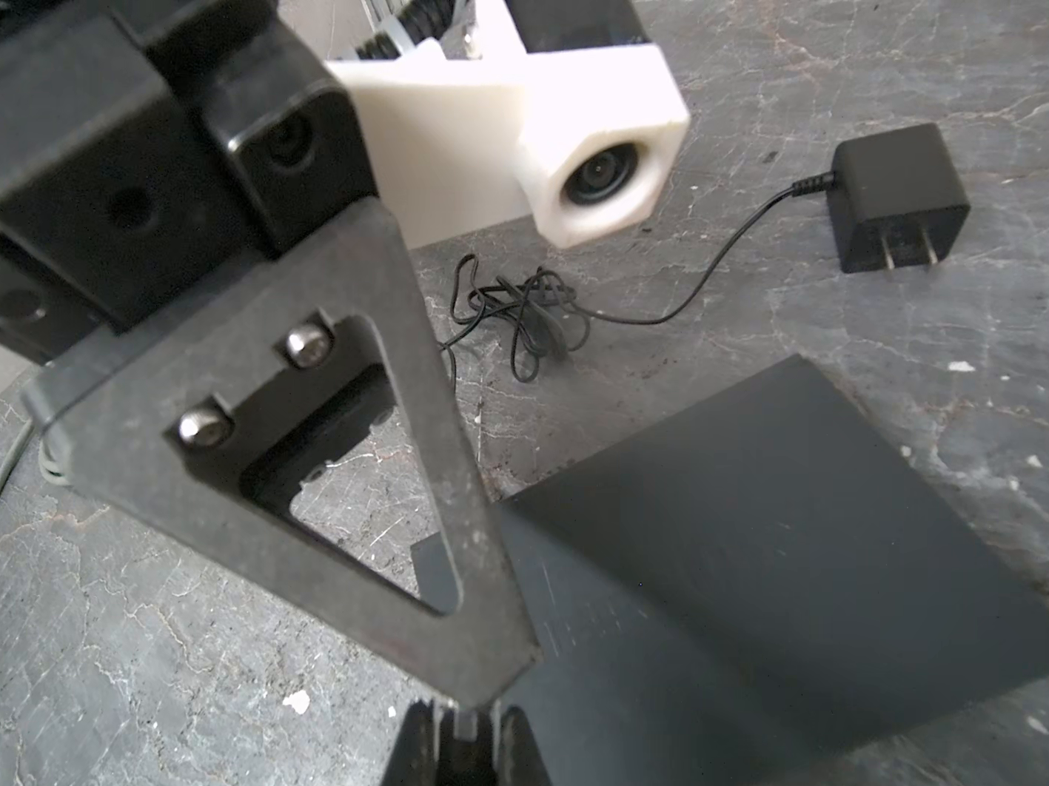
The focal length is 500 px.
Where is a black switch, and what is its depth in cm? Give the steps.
Pixel: (899, 193)
Endpoints: (884, 132), (910, 265)
Size in the image = √((910 - 884)² + (265 - 132)²) = 136 px
True size ≈ 5.4 cm
Distance from the camera = focal length × true size / size in the image = 500 × 5.4 / 136 = 19.9 cm
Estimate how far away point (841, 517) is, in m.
0.147
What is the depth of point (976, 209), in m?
0.205
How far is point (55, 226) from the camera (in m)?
0.064
